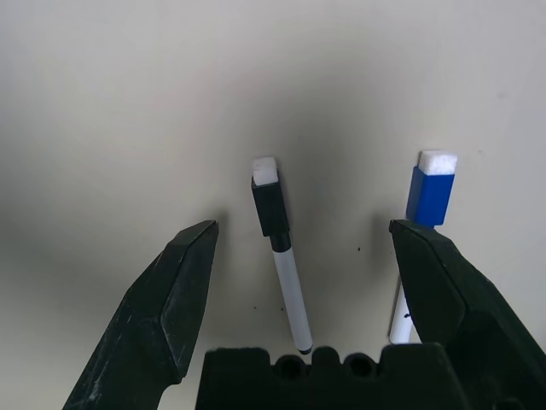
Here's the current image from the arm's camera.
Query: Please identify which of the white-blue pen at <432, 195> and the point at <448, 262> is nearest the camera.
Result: point at <448, 262>
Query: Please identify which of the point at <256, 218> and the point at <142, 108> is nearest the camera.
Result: point at <142, 108>
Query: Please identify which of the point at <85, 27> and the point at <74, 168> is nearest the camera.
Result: point at <85, 27>
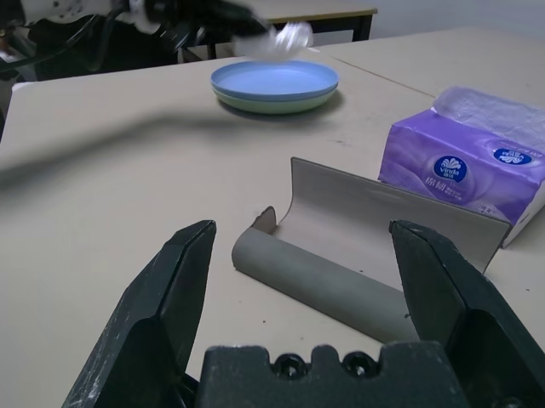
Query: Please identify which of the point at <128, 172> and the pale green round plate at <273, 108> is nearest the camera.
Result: point at <128, 172>
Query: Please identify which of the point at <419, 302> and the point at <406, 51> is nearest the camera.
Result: point at <419, 302>
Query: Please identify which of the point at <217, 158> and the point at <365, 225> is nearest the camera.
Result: point at <365, 225>
